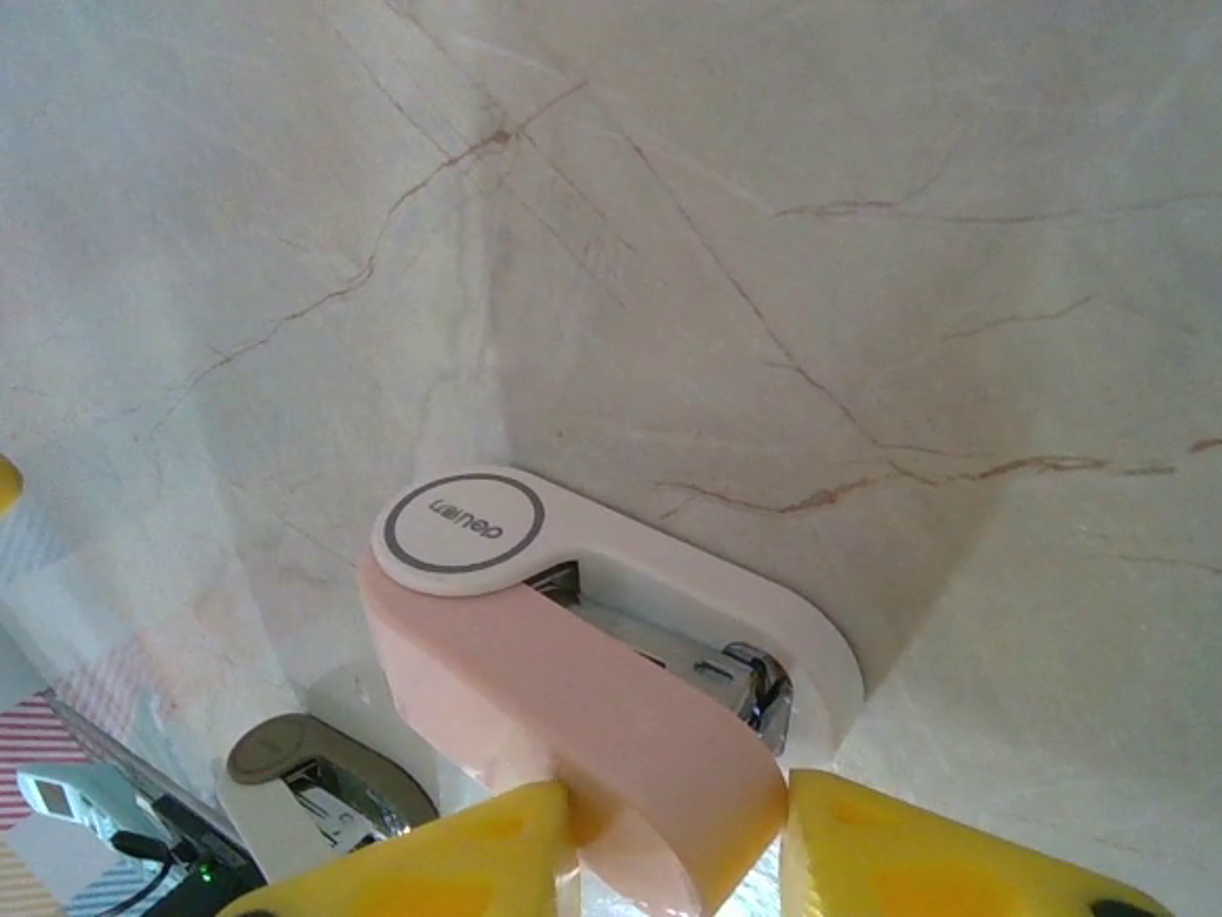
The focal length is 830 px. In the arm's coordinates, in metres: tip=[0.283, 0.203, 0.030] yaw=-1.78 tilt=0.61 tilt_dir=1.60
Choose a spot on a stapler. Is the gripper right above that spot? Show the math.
Stapler: at (568, 697)
Where the gripper would land: (676, 819)
Offset right in the image ≈ -0.012 m
Offset up in the image ≈ 0.016 m
Image right, in the arm's axes = (cos(yaw), sin(yaw)) = (cos(-1.78), sin(-1.78)) = (-0.208, -0.978)
Image up, in the arm's axes = (-sin(yaw), cos(yaw)) = (0.978, -0.208)
Move = offset right × image right + offset up × image up = -0.012 × (-0.208, -0.978) + 0.016 × (0.978, -0.208) = (0.018, 0.008) m
Goal = tip + move = (0.283, 0.203) + (0.018, 0.008) = (0.301, 0.211) m
Length of the move = √(0.018² + 0.008²) = 0.01970 m
Lined up (within 0.02 m)? 0.01970 < 0.02, so yes
